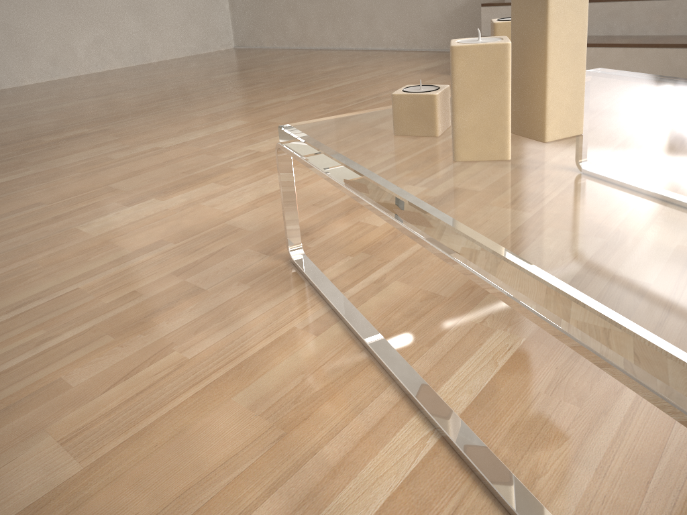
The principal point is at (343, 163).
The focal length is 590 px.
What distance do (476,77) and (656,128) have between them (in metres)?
0.28

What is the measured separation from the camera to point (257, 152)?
5.68 feet

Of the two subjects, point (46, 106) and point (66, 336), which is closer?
point (66, 336)

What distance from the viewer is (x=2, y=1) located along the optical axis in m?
3.48

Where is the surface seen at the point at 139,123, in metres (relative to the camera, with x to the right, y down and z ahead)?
(-0.78, -0.15, 2.26)

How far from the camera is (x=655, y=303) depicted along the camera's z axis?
0.38 m

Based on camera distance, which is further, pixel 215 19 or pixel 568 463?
pixel 215 19

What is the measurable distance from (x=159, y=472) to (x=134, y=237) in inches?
26.0

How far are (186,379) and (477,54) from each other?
535 millimetres

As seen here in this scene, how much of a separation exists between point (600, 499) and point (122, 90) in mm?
2999

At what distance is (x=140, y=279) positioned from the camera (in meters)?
1.02

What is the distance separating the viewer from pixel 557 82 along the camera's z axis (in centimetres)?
72

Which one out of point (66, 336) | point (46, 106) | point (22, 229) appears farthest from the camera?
point (46, 106)

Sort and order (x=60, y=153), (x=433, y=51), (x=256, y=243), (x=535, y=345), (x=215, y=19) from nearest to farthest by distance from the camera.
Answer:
(x=535, y=345)
(x=256, y=243)
(x=60, y=153)
(x=433, y=51)
(x=215, y=19)

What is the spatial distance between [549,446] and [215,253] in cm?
68

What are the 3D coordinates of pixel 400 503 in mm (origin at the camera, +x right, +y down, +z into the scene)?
(53, 315, 545)

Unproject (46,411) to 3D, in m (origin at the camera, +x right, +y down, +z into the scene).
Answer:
(-0.36, 0.30, 0.71)

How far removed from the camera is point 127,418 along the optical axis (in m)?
0.68

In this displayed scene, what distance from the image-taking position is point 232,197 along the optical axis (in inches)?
54.3

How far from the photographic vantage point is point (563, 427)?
617mm

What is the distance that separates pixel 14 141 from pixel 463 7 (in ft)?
7.93

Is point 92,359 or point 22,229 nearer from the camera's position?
point 92,359

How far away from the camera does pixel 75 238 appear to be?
4.00 ft
